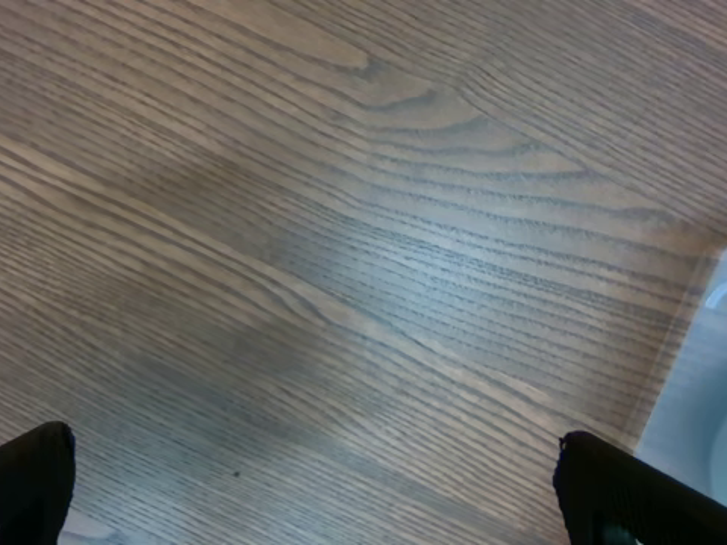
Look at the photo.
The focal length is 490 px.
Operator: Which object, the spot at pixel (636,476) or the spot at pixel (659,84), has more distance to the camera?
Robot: the spot at pixel (659,84)
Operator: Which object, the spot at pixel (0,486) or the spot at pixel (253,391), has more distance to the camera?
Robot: the spot at pixel (253,391)
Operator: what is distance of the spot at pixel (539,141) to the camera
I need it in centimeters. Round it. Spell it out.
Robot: twenty-seven centimetres
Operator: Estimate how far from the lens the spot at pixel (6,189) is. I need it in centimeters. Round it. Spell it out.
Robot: twenty-three centimetres
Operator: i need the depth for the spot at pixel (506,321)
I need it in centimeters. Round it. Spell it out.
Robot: twenty-seven centimetres
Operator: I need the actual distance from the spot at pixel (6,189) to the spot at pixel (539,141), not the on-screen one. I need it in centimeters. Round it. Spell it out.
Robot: twenty-eight centimetres
